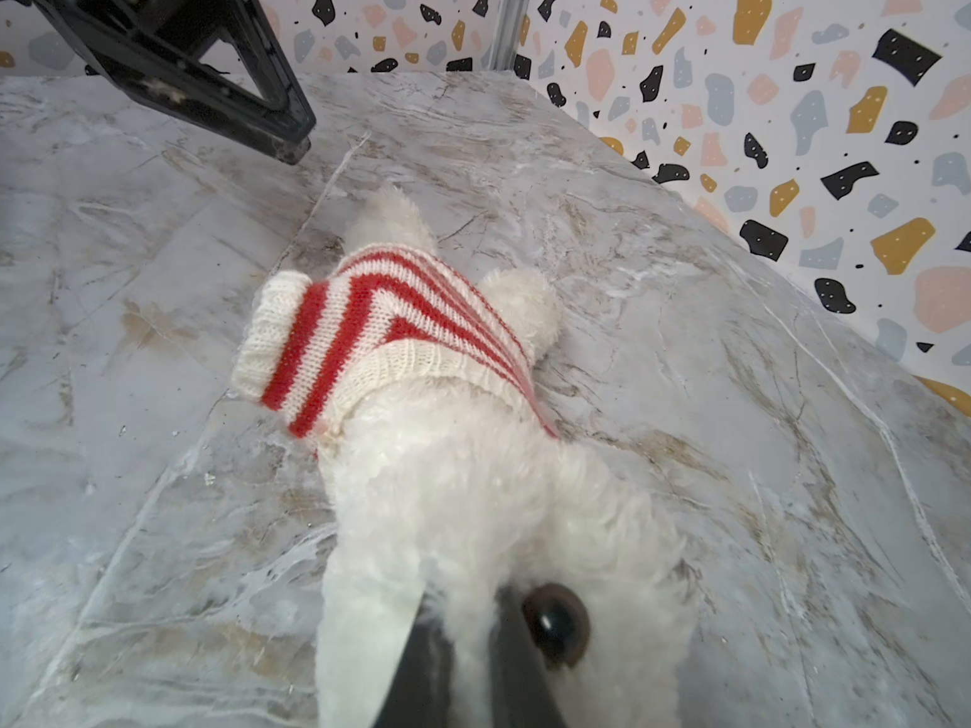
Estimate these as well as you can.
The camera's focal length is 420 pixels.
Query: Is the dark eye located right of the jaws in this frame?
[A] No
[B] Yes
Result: B
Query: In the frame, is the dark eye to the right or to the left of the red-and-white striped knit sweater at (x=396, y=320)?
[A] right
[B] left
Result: A
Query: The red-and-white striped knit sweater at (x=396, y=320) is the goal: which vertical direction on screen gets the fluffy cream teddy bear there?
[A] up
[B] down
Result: A
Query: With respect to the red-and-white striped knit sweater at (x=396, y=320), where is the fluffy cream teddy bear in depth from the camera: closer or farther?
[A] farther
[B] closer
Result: B
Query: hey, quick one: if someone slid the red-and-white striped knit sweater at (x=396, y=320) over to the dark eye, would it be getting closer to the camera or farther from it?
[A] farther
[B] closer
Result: B
